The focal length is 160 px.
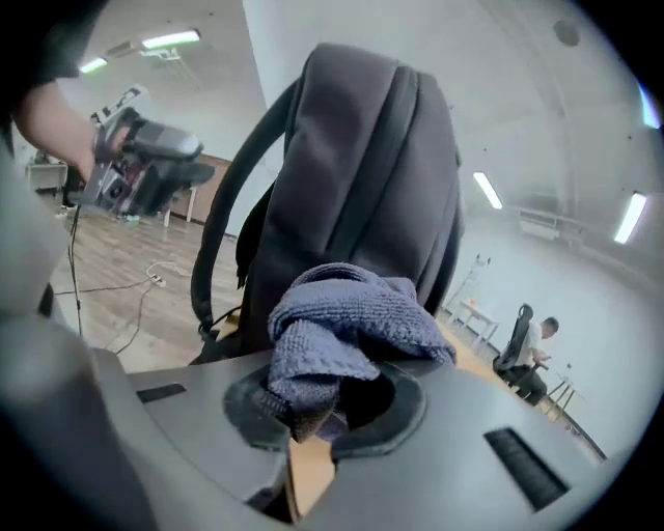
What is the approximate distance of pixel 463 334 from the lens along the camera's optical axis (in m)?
2.64

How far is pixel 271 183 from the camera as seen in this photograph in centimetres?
276.9

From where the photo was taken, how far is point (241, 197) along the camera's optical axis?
8.947ft

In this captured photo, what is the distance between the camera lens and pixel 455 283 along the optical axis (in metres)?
3.86

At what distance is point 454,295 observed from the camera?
148.41 inches

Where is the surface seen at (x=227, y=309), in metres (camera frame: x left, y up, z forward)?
(0.872, -0.402, 1.193)

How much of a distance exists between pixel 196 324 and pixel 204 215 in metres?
2.87

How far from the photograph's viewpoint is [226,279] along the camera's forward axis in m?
1.58

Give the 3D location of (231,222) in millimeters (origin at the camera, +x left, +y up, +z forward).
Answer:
(1964, 826, 2845)

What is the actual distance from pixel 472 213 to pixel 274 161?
5.58 metres

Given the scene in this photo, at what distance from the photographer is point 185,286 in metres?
1.15

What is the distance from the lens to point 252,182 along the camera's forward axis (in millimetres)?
2668

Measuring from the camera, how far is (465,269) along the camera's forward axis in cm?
370.7

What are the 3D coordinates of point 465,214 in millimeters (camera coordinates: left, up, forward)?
(-4449, 1598, 4049)
